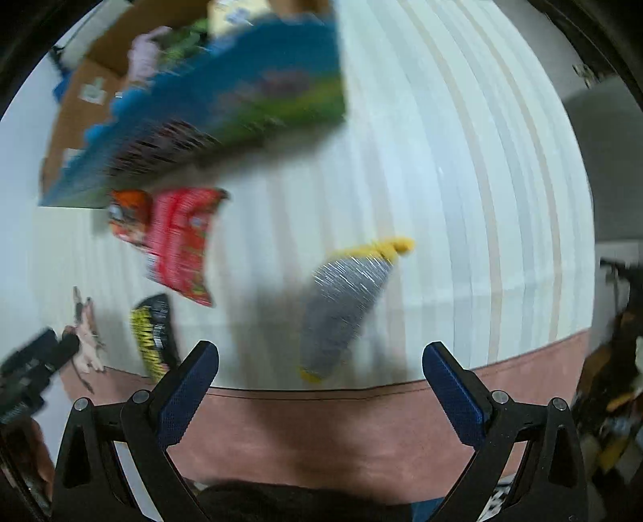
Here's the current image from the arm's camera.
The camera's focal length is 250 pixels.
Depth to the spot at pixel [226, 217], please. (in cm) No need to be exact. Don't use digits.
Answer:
twenty-one centimetres
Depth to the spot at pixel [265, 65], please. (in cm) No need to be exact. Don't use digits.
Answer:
ten centimetres
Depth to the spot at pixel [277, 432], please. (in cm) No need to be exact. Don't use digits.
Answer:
twenty-three centimetres
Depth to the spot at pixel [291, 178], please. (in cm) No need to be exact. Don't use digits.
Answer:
nineteen centimetres
